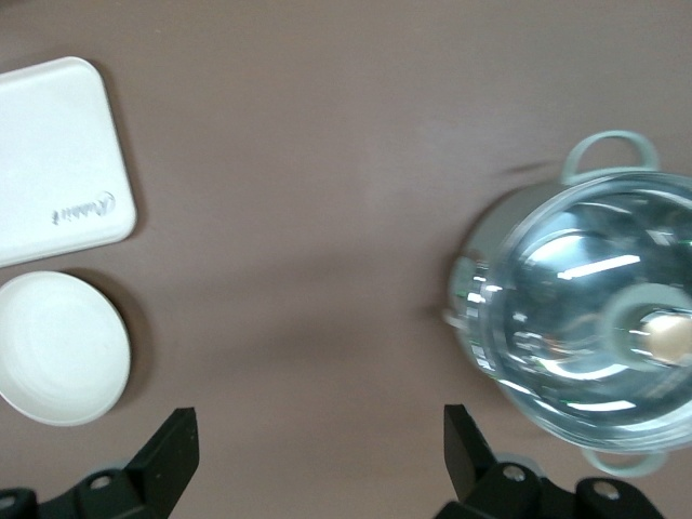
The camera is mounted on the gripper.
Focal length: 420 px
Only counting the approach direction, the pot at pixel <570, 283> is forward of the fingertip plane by 27.2 cm.
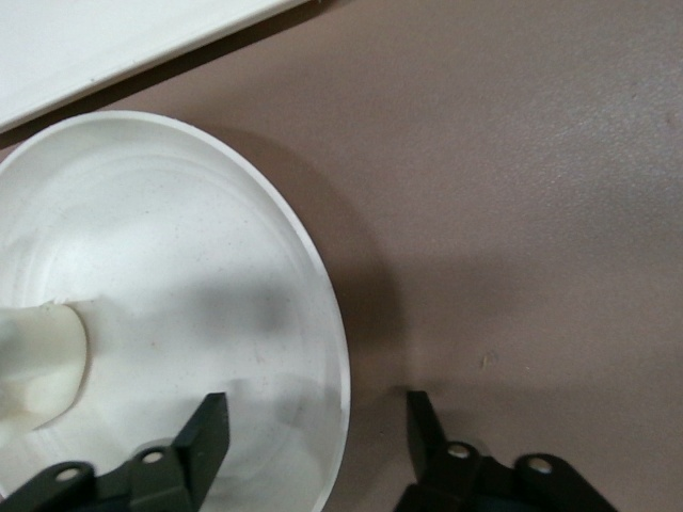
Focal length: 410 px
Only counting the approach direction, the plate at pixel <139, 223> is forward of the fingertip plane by 3.0 cm.
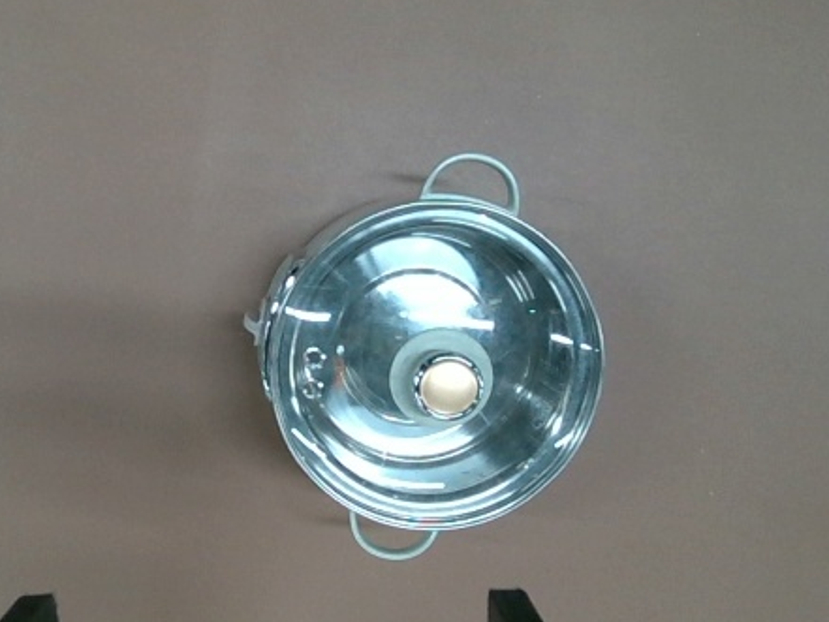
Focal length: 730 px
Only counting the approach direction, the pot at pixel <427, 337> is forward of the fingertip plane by 33.0 cm.
